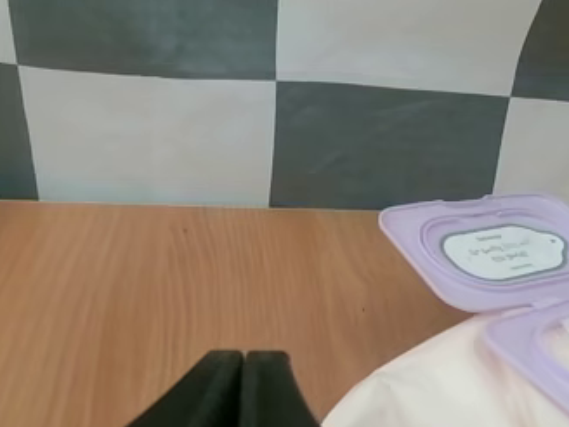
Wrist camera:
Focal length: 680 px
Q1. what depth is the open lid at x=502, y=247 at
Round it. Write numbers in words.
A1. twenty-nine centimetres

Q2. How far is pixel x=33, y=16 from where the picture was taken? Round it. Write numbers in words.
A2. thirty-nine centimetres

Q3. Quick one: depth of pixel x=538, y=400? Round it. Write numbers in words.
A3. twenty-one centimetres

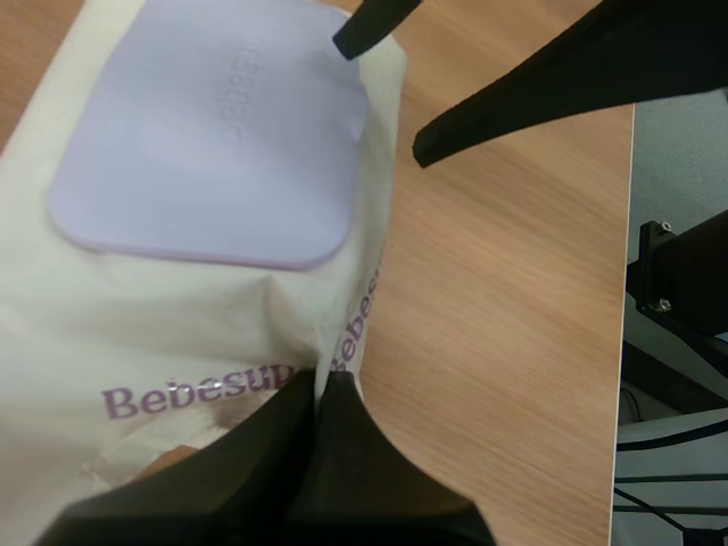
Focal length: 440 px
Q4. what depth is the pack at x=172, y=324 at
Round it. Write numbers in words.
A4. eleven centimetres

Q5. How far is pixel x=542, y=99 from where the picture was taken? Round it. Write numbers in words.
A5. eleven centimetres

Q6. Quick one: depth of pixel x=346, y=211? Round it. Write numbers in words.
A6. twelve centimetres

